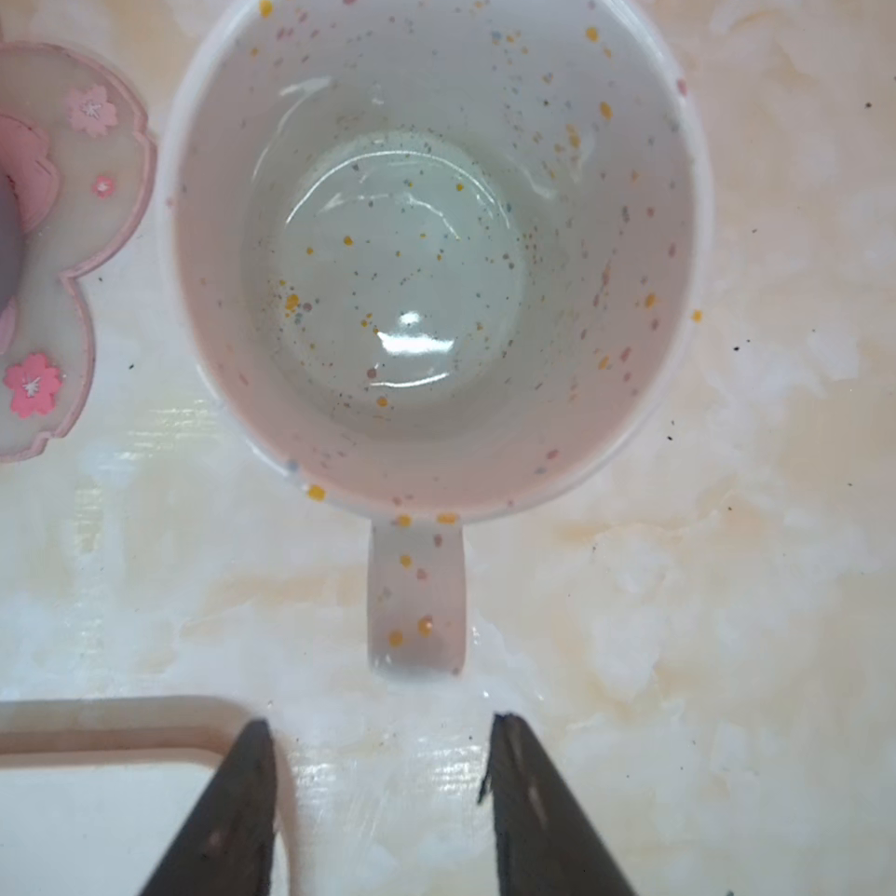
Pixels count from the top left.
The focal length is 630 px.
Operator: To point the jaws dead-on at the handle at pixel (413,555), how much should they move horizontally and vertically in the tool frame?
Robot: Right by 6 mm, up by 14 mm
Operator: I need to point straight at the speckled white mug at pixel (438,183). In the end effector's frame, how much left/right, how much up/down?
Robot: Right by 18 mm, up by 58 mm
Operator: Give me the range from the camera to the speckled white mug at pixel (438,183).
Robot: 196 mm
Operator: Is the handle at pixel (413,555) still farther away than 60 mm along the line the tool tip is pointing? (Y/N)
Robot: N
